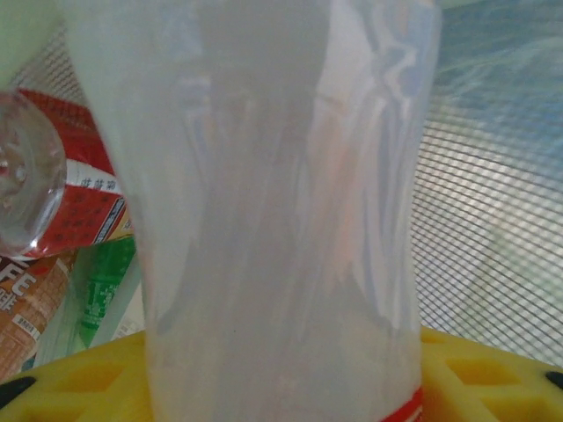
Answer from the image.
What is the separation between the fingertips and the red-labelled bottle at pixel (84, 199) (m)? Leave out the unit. 0.095
